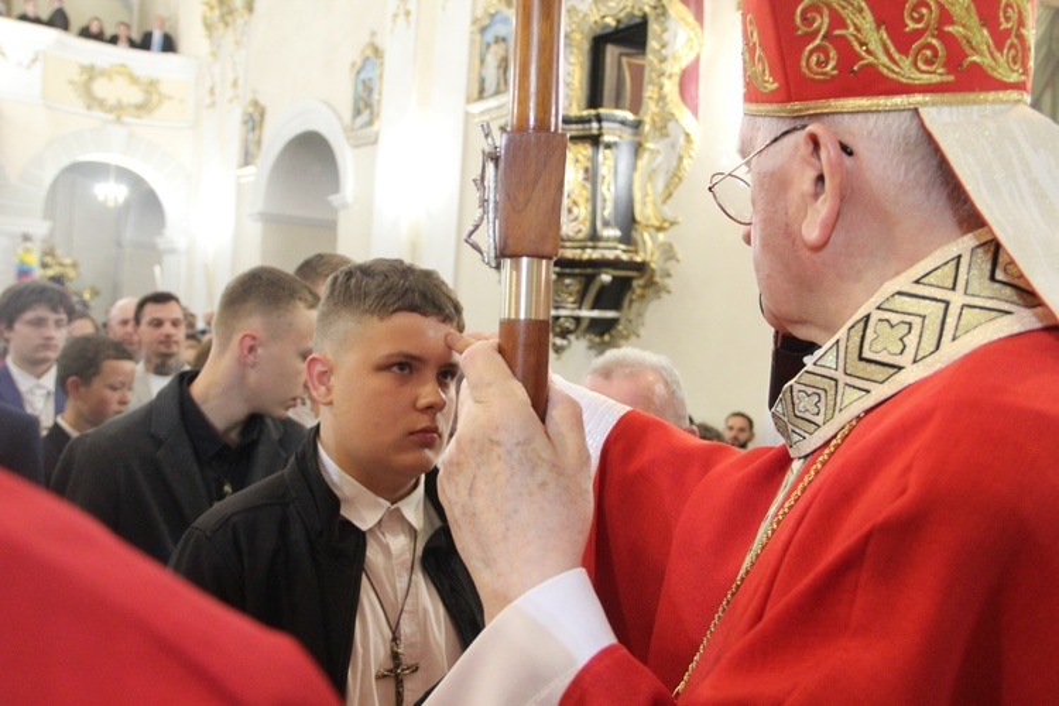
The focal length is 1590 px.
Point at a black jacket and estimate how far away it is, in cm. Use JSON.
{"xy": [308, 561], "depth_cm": 195.4}
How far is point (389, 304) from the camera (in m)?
2.085
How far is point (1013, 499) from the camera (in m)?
1.359
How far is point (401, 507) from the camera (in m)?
2.095
